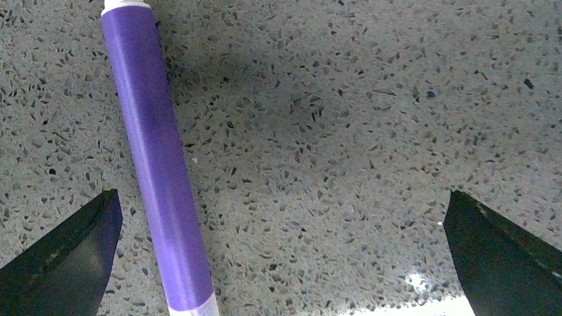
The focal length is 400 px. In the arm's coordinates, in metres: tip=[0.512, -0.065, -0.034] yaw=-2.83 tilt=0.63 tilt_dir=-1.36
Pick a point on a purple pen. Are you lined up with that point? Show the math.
Purple pen: pixel (127, 17)
Spot straight below the gripper: (259, 195)
Gap right in the image ≈ -0.043 m
Gap up in the image ≈ 0.053 m
Image right, in the arm's axes = (cos(yaw), sin(yaw)) = (cos(-2.83), sin(-2.83)) = (-0.952, -0.307)
Image up, in the arm's axes = (-sin(yaw), cos(yaw)) = (0.307, -0.952)
Move = gap right × image right + gap up × image up = -0.043 × (-0.952, -0.307) + 0.053 × (0.307, -0.952) = (0.057, -0.037) m
Goal = tip + move = (0.512, -0.065) + (0.057, -0.037) = (0.569, -0.102) m
Distance to move = √(0.057² + (-0.037)²) = 0.068 m
Lined up (within 0.02 m)? 0.068 ≥ 0.02, so no
